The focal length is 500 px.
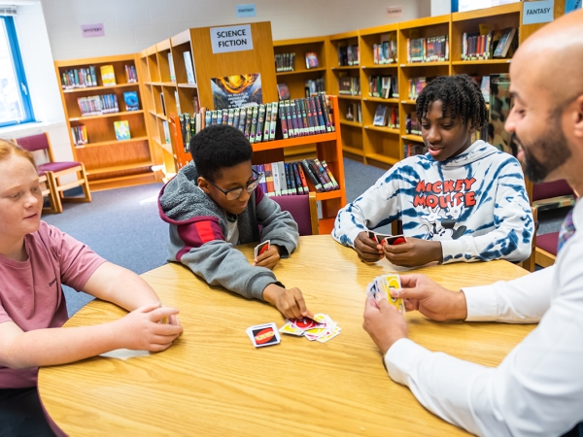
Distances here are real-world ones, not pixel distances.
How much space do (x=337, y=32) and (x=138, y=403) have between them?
9.01 metres

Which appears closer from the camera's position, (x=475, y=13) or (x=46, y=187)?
(x=475, y=13)

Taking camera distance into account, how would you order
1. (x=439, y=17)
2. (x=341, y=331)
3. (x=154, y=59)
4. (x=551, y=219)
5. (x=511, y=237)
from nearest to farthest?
(x=341, y=331), (x=511, y=237), (x=551, y=219), (x=439, y=17), (x=154, y=59)

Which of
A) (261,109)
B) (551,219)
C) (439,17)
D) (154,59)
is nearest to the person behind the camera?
(261,109)

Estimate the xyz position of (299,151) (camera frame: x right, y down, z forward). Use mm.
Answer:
(152, -1231, 9132)

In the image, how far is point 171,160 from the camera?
291 inches

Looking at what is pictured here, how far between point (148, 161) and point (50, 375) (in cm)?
757

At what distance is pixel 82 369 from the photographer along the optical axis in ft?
4.14

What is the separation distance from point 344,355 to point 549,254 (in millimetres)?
1968

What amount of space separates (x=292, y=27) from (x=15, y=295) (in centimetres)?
823

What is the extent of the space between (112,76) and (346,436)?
7.66 meters

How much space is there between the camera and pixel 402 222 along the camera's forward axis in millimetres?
2200

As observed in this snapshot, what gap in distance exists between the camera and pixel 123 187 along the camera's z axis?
7.78 metres

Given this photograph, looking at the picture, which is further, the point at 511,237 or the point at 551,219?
the point at 551,219

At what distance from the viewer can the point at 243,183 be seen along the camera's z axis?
6.25ft

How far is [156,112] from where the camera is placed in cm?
739

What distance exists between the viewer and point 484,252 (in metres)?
1.72

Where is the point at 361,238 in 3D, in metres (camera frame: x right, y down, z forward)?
(0.26, 0.07, 1.83)

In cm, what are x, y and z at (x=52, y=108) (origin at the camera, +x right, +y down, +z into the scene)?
(-352, -163, 742)

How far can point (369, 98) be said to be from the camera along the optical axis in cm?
772

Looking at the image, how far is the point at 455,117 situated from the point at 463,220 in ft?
1.36

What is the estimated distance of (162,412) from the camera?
1.07 meters

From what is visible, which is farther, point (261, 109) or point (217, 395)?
point (261, 109)
